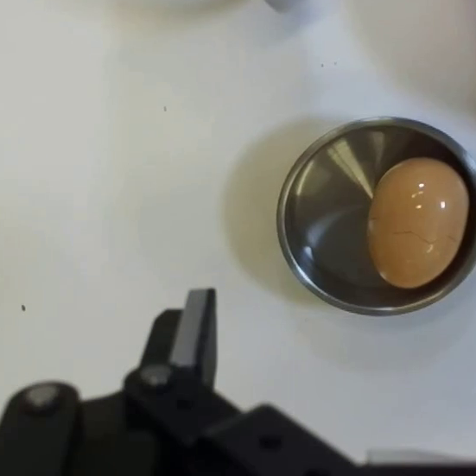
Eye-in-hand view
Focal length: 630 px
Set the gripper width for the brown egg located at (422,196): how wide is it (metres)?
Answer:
From the image, the width of the brown egg located at (422,196) is estimated at 0.043 metres.
